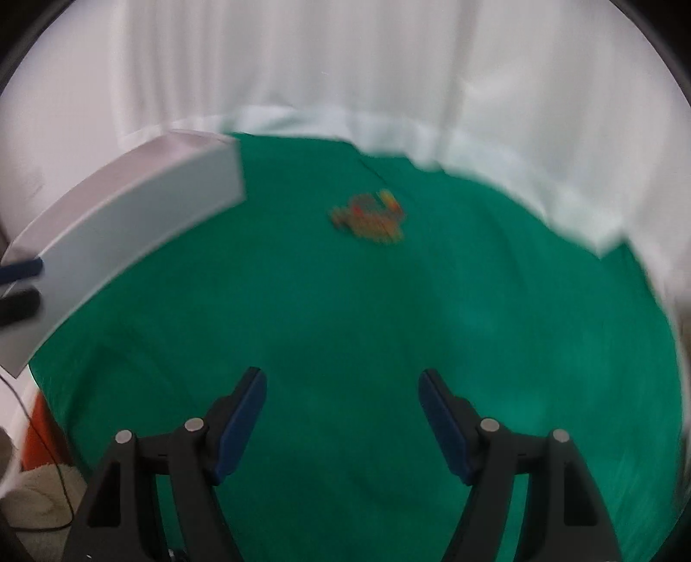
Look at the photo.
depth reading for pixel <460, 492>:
5.7 inches
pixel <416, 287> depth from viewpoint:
10.6 inches
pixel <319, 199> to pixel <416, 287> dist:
7.8 inches
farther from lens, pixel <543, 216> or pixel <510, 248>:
Pixel <543, 216>
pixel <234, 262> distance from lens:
11.0 inches
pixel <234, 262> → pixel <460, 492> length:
12.3 inches
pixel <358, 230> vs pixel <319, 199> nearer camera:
Pixel <358, 230>
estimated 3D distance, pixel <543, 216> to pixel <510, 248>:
7.9 inches
